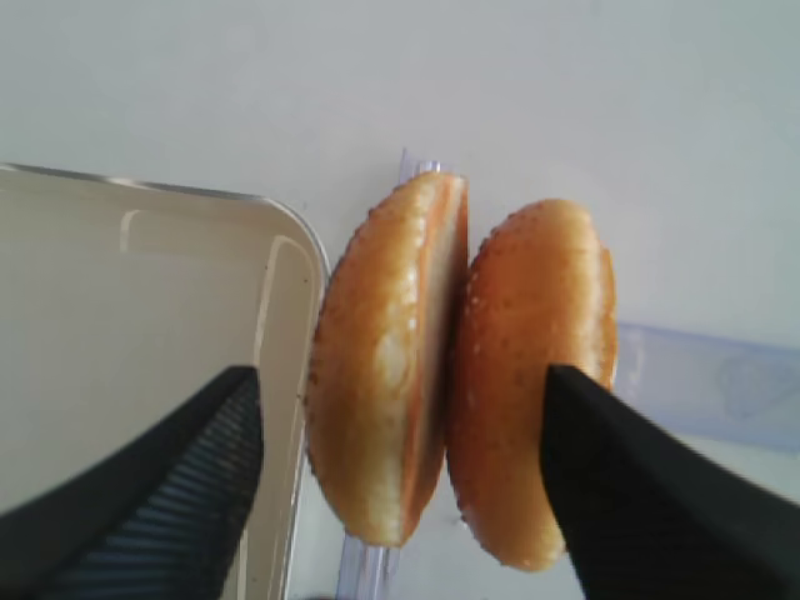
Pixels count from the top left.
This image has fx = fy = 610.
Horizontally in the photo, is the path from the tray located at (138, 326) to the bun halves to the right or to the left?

right

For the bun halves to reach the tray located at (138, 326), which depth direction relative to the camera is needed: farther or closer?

farther

